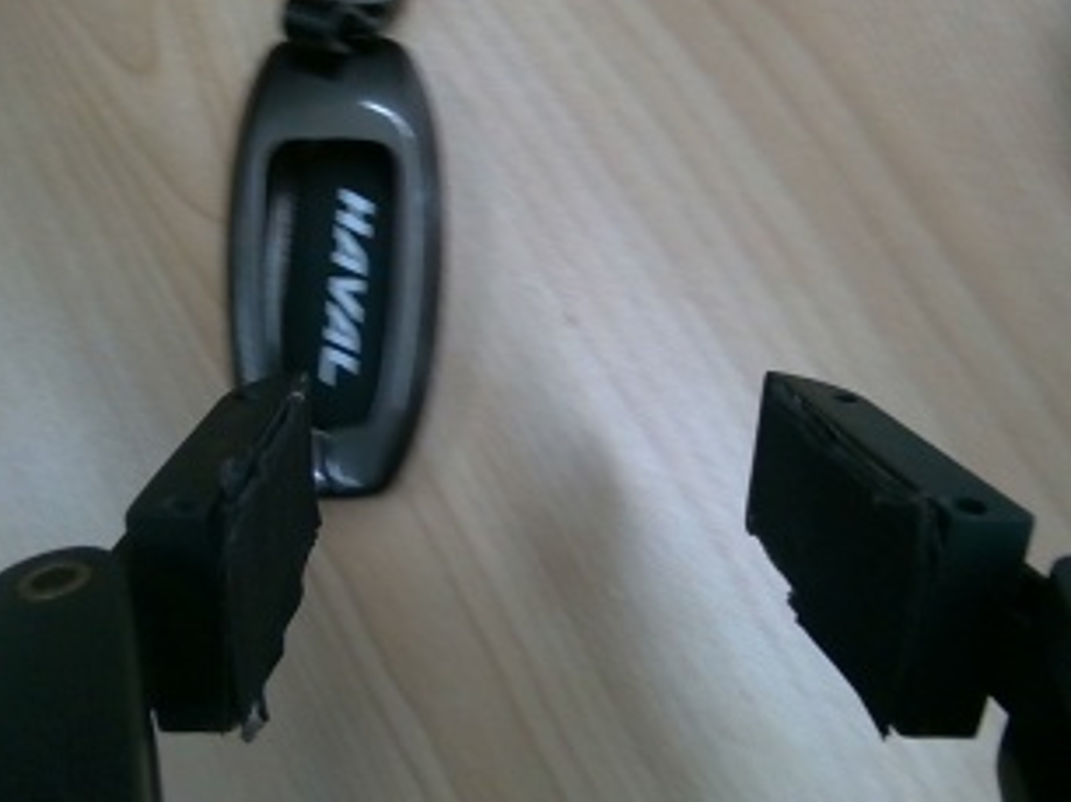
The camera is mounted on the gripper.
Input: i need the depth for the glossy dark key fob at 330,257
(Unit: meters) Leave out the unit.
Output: 0.145
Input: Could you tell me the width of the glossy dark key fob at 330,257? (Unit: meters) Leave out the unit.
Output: 0.039
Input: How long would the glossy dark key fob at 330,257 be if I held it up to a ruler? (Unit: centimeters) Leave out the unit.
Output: 8.2
